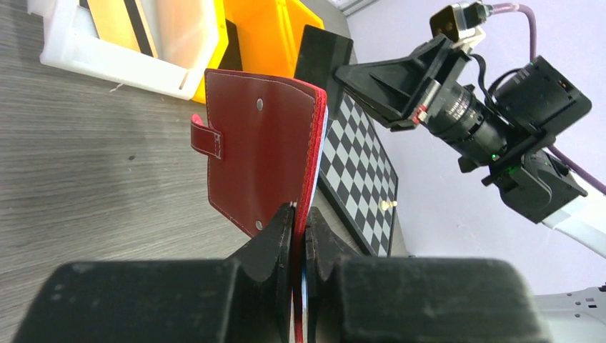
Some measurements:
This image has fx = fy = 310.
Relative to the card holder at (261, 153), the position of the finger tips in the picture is lower.
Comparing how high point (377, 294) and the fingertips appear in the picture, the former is lower.
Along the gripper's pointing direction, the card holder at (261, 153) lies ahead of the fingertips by 25 mm.
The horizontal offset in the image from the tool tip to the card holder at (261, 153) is 18 mm left.
